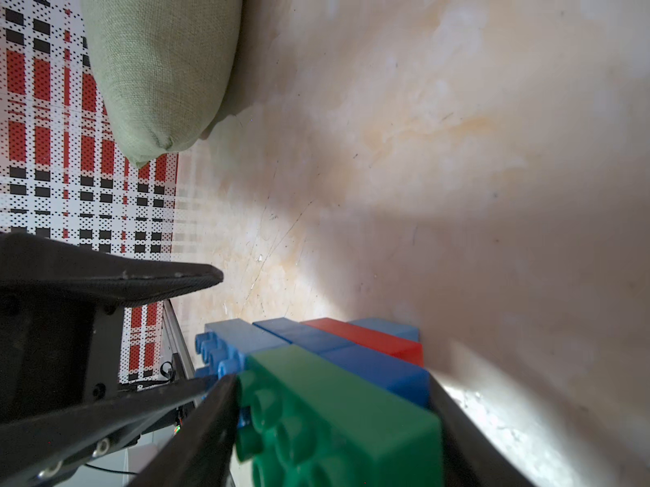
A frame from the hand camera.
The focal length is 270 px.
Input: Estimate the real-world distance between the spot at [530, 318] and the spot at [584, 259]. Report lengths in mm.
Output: Roughly 24 mm
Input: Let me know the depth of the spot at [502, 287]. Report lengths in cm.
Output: Roughly 10.3 cm
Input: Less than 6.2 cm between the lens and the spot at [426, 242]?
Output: No
